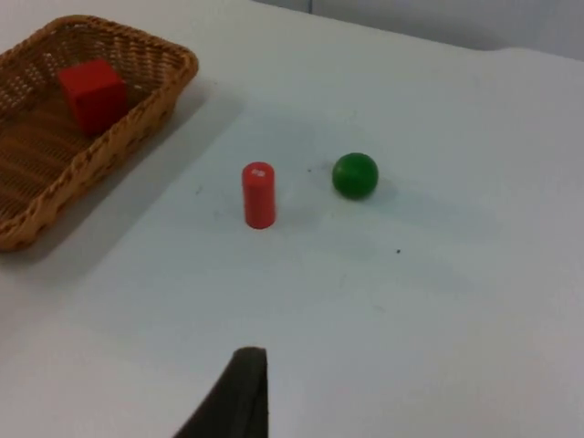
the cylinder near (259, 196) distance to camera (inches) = 19
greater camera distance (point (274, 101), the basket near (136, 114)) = point (274, 101)
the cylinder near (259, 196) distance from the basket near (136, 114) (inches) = 6
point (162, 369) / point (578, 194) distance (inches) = 16
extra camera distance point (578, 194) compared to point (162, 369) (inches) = 5
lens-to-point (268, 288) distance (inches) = 18
